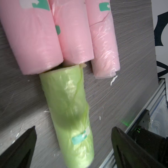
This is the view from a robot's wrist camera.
Operator: Looking down from my wrist, is the aluminium rail at [150, 104] off to my left?
Robot: no
Operator: From the fingertips, how far forward (along the gripper axis) is the aluminium rail at [150, 104]? (Unit: m) A rough figure will do.
Robot: 0.22
